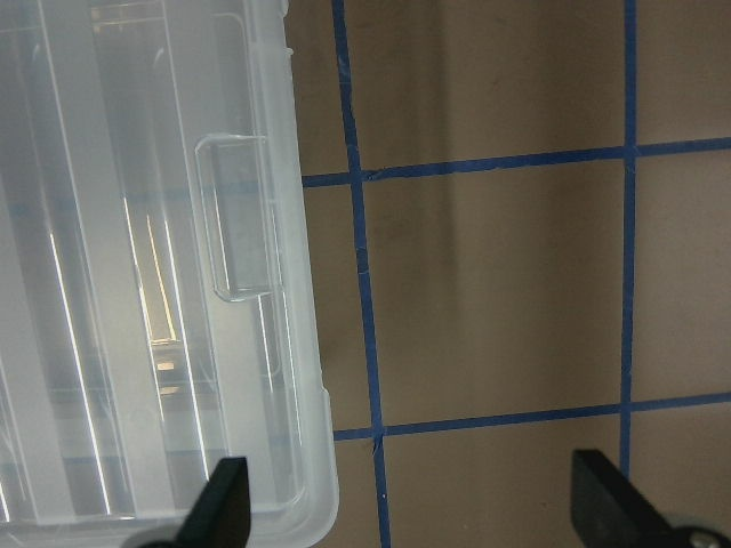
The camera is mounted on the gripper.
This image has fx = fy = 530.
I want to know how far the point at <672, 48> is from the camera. about 43.9 cm
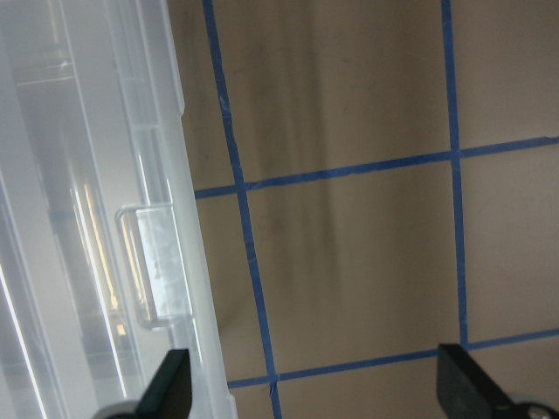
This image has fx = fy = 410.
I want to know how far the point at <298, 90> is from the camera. about 42.2 cm
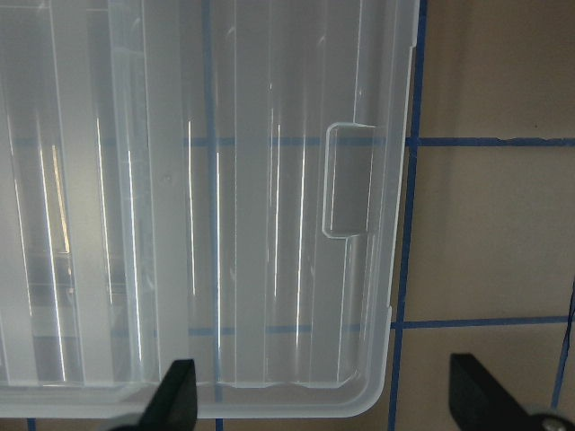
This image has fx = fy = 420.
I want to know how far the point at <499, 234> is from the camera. about 53.2 cm
